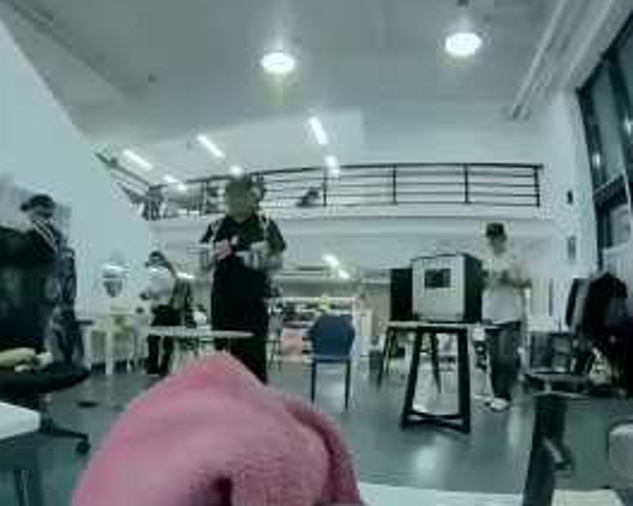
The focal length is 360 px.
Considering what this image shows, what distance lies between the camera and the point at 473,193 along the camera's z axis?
6490 millimetres

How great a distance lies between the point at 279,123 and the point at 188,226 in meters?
2.79

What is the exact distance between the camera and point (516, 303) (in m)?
3.08

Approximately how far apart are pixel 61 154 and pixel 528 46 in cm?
706.0

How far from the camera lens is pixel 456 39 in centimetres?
548.5

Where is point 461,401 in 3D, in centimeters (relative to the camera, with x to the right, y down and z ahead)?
(106.6, 103.0, 239.4)

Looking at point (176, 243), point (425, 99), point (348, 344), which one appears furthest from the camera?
point (425, 99)

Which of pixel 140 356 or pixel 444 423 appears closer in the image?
pixel 444 423

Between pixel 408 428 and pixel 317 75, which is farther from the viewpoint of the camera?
pixel 317 75

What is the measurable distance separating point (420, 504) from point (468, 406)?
225.2 cm

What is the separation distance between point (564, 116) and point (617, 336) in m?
3.81

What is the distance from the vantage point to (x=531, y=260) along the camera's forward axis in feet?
20.42

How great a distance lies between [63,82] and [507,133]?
8128mm

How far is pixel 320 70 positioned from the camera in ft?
21.29

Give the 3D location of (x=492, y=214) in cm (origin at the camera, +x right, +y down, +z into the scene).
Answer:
(308.4, -74.3, 625.4)

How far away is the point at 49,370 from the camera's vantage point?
4.660 ft

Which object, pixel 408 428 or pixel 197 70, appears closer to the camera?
pixel 408 428

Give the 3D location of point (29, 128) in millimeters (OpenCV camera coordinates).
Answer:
(-2705, -1343, 2936)

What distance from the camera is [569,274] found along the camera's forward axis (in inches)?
211.39

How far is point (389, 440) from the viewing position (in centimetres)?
211.7

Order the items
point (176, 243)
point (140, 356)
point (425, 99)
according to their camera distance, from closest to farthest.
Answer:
1. point (140, 356)
2. point (176, 243)
3. point (425, 99)

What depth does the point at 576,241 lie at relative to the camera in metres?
5.26

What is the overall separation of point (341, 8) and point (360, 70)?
1.26m
